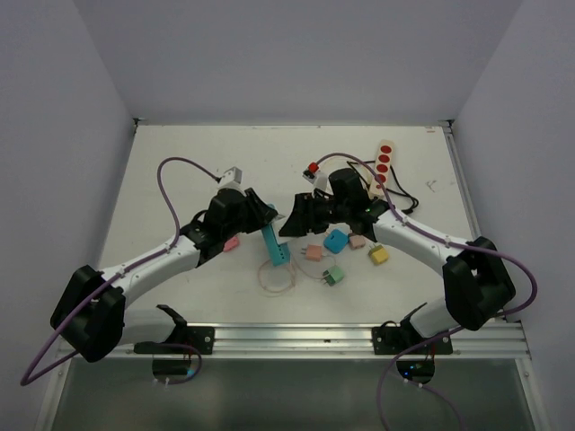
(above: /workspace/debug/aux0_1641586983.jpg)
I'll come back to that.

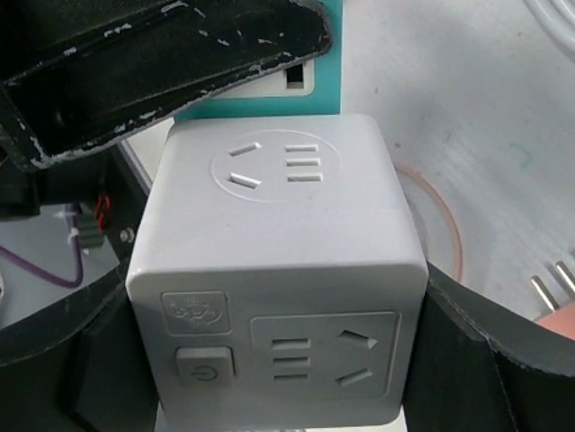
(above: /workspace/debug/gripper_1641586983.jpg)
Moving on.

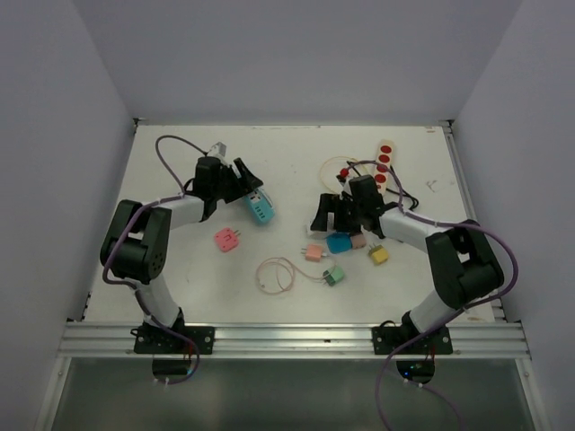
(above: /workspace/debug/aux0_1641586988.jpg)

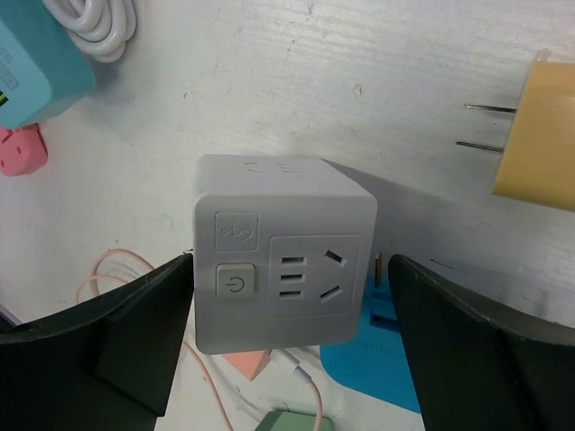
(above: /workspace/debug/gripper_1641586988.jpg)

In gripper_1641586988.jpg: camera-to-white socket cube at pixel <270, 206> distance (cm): 10.6
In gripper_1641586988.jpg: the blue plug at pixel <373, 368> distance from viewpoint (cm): 16.6
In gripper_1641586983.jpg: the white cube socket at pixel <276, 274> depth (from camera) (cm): 9.8
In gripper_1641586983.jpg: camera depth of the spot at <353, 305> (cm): 10.3
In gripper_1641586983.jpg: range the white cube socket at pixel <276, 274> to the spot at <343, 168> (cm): 3.4
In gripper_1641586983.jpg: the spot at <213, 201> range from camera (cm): 11.2
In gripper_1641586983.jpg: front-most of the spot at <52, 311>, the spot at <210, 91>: spot at <52, 311>
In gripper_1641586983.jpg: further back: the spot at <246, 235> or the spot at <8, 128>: spot at <8, 128>
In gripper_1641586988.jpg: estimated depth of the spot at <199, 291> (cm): 11.0
